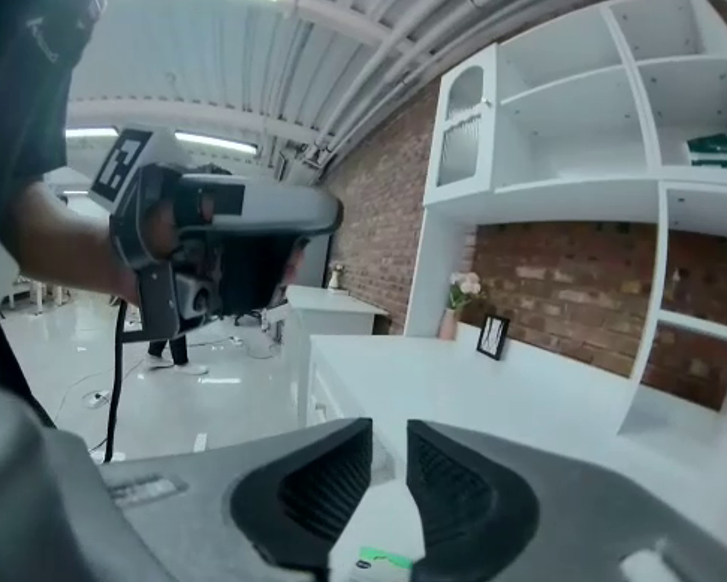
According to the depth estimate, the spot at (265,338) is two hundred eighty-five centimetres from the camera.
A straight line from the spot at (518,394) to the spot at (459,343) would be forty-four centimetres long.
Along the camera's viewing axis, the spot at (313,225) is fourteen centimetres out.
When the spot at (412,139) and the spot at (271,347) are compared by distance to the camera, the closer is the spot at (412,139).
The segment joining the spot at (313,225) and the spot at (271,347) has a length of two hundred seventy-nine centimetres.
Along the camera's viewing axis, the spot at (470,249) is ninety-nine centimetres out.
